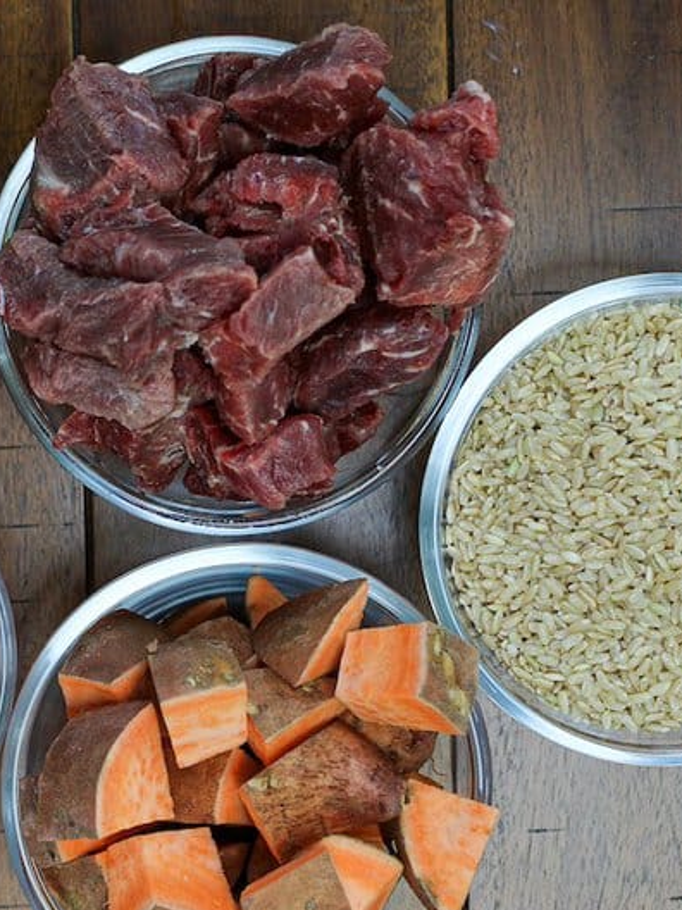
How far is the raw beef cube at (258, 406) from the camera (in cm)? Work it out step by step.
Endpoints: (286, 359), (241, 441)
Actual size ≈ 2.3 cm
Apparent size = sqrt((286 - 241)^2 + (441 - 359)^2) = 94 px
Focal length ≈ 2320 px
Depth = focal length * actual size / apparent size = 2320 * 2.3 / 94 = 56.8 cm
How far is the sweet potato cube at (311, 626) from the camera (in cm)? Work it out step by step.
Endpoints: (254, 649), (368, 599)
Actual size ≈ 3.1 cm
Apparent size = sqrt((368 - 254)^2 + (649 - 599)^2) = 124 px
Depth = focal length * actual size / apparent size = 2320 * 3.1 / 124 = 58.0 cm
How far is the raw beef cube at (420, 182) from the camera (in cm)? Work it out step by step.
Endpoints: (461, 84), (460, 309)
Actual size ≈ 5.5 cm
Apparent size = sqrt((461 - 460)^2 + (309 - 84)^2) = 225 px
Depth = focal length * actual size / apparent size = 2320 * 5.5 / 225 = 56.7 cm
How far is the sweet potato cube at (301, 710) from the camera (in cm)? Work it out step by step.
Endpoints: (248, 711), (344, 711)
Actual size ≈ 2.4 cm
Apparent size = 344 - 248 = 96 px
Depth = focal length * actual size / apparent size = 2320 * 2.4 / 96 = 58.0 cm
